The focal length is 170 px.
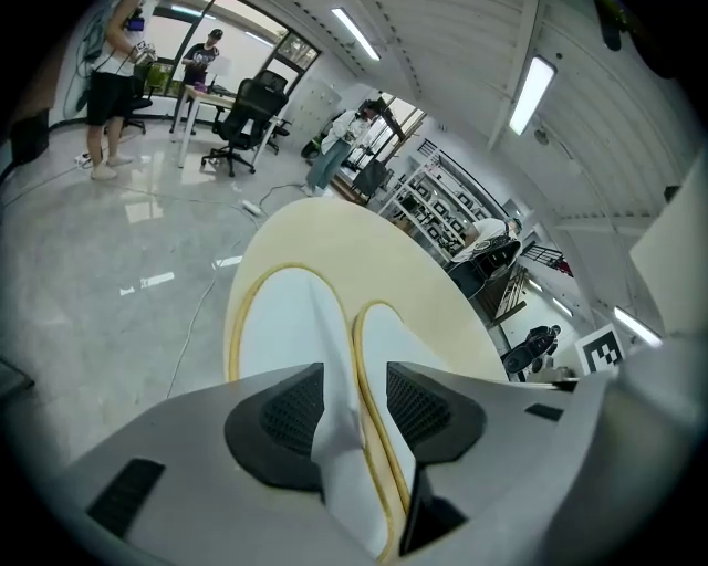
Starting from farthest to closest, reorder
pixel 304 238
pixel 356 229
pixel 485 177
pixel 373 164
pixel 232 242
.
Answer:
pixel 485 177 > pixel 373 164 > pixel 232 242 > pixel 356 229 > pixel 304 238

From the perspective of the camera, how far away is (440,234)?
296.2 cm

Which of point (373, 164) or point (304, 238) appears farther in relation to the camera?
point (373, 164)

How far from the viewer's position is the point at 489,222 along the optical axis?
1249 mm

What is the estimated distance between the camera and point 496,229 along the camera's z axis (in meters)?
1.178

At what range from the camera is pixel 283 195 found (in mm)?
1890

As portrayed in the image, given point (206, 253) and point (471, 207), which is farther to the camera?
point (471, 207)

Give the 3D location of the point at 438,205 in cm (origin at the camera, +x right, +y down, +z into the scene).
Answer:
(152.0, -141.7, 273.9)

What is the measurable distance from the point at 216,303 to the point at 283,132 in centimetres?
371.9

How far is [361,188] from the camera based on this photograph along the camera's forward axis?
2044mm

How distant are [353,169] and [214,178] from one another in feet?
19.607

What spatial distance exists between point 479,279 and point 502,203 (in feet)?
28.357

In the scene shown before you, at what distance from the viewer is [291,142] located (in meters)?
3.226

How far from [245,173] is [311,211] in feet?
7.375

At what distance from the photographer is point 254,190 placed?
1578 millimetres

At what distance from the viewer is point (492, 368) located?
1.499 ft

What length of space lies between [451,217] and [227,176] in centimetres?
351.3

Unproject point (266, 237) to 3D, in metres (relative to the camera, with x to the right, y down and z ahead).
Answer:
(-0.117, -0.059, 0.199)

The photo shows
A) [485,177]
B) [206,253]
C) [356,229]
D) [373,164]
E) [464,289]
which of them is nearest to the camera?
[356,229]

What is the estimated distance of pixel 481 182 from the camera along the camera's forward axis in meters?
6.225

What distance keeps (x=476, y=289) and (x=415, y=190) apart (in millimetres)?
2421

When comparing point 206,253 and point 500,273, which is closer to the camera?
point 206,253

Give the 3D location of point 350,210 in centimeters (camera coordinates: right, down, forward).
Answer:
(-1.7, -21.7, 48.5)
